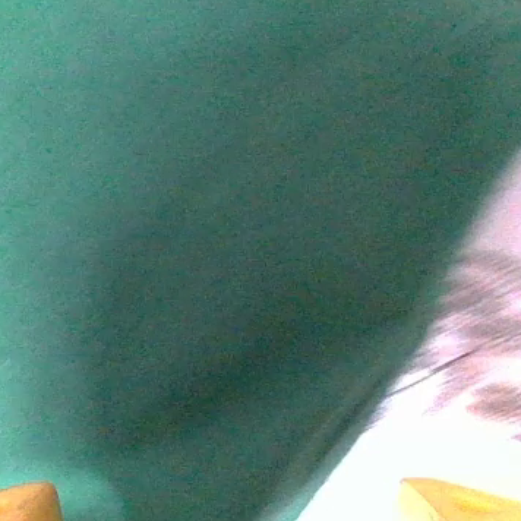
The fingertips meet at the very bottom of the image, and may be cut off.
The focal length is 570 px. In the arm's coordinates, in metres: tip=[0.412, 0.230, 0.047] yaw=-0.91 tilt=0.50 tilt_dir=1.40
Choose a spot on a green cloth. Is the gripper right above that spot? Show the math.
Green cloth: pixel (110, 210)
Where the gripper would land: (251, 477)
Offset right in the image ≈ -0.024 m
Offset up in the image ≈ 0.049 m
Image right, in the arm's axes = (cos(yaw), sin(yaw)) = (cos(-0.91), sin(-0.91)) = (0.614, -0.790)
Image up, in the arm's axes = (-sin(yaw), cos(yaw)) = (0.790, 0.614)
Move = offset right · image right + offset up · image up = -0.024 · (0.614, -0.790) + 0.049 · (0.790, 0.614) = (0.024, 0.049) m
New position = tip + move = (0.412, 0.230) + (0.024, 0.049) = (0.436, 0.279) m
Length of the move = √(0.024² + 0.049²) = 0.055 m
Lined up (within 0.02 m)? 0.055 ≥ 0.02, so no
